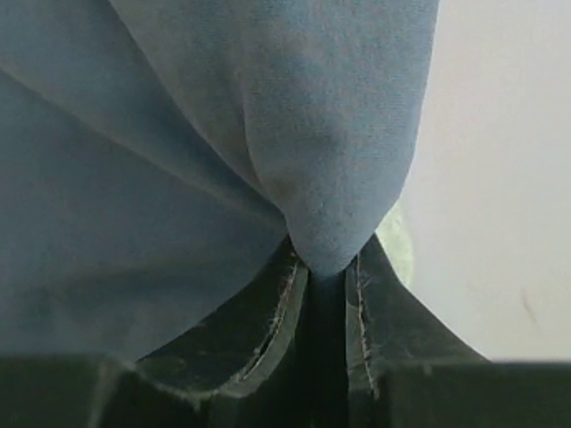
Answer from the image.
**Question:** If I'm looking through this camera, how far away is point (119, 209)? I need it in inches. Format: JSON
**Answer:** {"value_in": 6.5}

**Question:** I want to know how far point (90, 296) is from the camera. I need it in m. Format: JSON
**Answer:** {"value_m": 0.172}

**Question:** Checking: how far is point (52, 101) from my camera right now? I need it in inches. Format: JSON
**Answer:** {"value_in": 6.5}

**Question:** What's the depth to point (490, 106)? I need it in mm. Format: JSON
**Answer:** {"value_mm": 459}

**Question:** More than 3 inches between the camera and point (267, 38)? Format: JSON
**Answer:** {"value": true}

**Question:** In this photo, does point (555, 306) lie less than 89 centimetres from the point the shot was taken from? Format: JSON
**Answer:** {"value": true}

